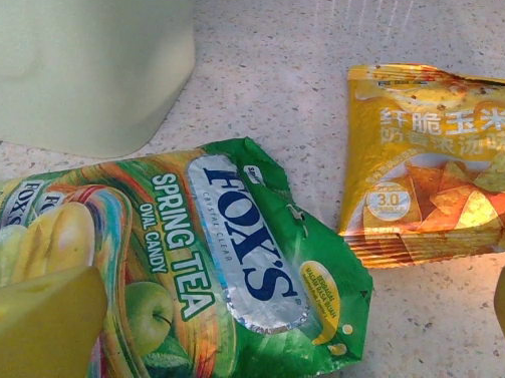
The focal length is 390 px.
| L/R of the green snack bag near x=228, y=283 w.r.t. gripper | Left. |
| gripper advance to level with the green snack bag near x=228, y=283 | 38 mm. |
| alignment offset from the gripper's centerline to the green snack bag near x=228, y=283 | Left by 25 mm, then down by 38 mm. |
